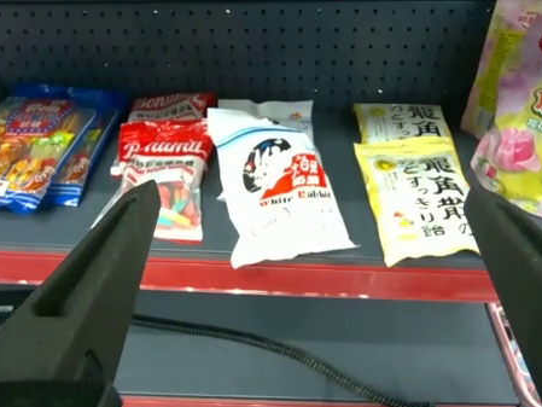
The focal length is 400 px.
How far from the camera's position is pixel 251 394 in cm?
68.8

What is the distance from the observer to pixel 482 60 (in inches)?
19.80

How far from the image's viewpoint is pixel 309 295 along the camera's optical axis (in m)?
0.431

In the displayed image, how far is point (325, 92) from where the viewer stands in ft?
1.950

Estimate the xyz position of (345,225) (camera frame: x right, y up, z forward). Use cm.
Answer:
(8.7, -2.6, 45.7)

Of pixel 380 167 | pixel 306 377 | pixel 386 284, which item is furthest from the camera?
pixel 306 377

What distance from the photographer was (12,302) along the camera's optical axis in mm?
811

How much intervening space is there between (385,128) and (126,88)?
1.285 feet

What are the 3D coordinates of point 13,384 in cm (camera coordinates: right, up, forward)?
(-4.2, -3.0, 6.5)

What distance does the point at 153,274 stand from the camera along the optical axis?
1.430 ft

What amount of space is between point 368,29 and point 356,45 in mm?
25

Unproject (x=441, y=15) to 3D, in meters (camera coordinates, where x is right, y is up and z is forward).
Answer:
(0.216, 0.239, 0.499)

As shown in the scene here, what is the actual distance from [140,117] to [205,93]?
0.102 metres

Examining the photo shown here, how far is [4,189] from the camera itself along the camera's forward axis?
47.1 centimetres

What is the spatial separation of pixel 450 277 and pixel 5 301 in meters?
0.848

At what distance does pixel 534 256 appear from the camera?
0.300ft

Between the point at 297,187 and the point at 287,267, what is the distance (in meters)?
0.087

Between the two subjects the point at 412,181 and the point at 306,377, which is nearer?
the point at 412,181

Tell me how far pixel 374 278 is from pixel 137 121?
391mm

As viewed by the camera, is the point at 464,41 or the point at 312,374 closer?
the point at 464,41

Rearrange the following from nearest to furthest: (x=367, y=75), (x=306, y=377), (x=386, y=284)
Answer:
(x=386, y=284) < (x=367, y=75) < (x=306, y=377)

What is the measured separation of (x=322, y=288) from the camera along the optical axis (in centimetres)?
42.8

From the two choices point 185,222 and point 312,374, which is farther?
point 312,374
